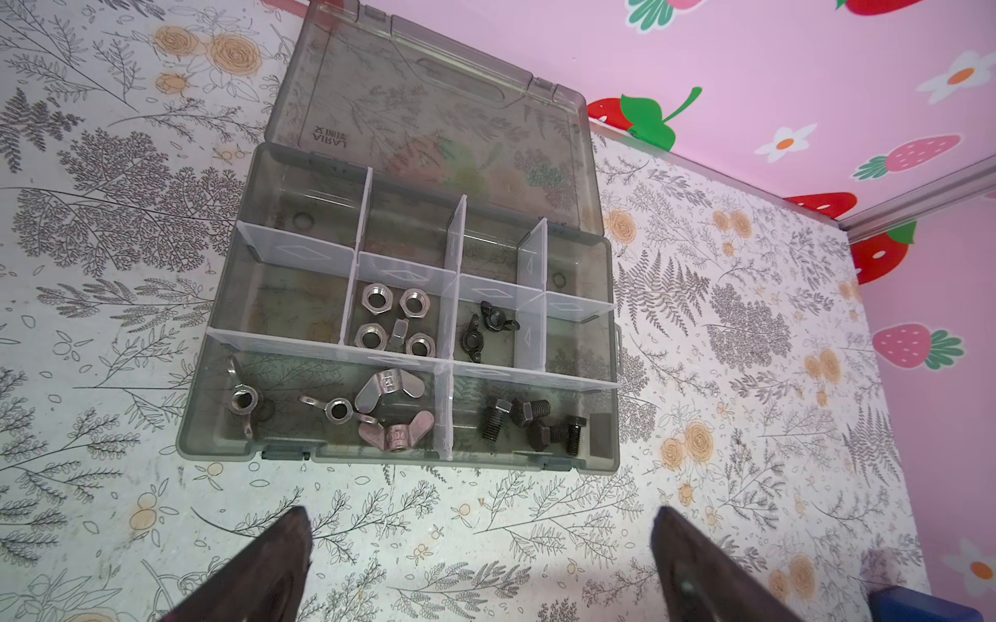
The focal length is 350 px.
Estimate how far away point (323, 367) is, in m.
0.267
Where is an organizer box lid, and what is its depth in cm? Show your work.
Location: (431, 107)
Opposite edges: (289, 64), (593, 164)
Size in pixels = sqrt((593 - 289)**2 + (164 - 64)**2) = 320 px
Physical size ~ 30.3 cm
Distance = focal length * physical size / size in pixels = 350 * 30.3 / 320 = 33.1 cm
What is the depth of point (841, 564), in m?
0.406
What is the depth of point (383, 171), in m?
0.321
